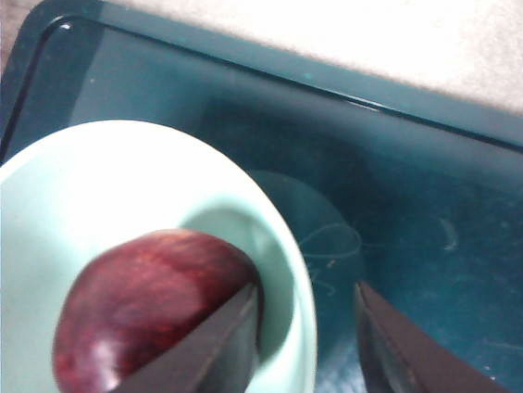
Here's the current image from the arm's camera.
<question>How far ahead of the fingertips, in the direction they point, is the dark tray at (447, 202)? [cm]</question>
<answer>3.4 cm</answer>
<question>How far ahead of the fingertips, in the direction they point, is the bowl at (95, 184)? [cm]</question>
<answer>2.8 cm</answer>
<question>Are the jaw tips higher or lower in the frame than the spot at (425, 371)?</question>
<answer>higher</answer>
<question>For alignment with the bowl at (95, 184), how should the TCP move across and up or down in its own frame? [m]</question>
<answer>left: 0.070 m / up: 0.025 m</answer>
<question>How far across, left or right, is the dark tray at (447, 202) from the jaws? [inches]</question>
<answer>right: 2.0 in</answer>
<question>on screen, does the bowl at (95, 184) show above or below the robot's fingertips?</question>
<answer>above</answer>
